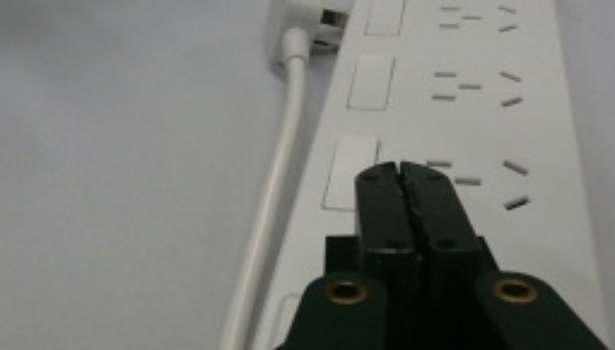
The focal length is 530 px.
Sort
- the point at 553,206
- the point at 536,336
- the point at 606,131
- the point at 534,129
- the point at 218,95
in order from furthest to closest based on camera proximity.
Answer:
the point at 218,95, the point at 606,131, the point at 534,129, the point at 553,206, the point at 536,336

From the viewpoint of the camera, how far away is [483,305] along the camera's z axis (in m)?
0.066

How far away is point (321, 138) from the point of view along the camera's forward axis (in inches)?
6.92

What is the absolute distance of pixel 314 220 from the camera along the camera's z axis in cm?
15.4

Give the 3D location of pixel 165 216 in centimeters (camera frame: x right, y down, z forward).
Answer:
(-5.1, 1.5, 19.5)

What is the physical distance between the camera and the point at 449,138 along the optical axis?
167mm

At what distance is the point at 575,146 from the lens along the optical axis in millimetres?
158

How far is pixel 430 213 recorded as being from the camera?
0.083 meters

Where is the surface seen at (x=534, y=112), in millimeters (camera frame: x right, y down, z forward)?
(76, -21, 169)

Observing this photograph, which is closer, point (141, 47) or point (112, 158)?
point (112, 158)

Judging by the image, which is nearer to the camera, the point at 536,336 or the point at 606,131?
the point at 536,336

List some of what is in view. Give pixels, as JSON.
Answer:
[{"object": "white cable", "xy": [276, 182]}]

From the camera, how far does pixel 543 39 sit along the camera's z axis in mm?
194

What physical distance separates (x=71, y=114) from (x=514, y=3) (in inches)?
7.83

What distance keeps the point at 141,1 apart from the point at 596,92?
242 mm

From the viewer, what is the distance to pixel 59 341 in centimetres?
16.8

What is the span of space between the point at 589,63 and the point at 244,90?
0.152 metres

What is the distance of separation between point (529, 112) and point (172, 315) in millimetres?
133
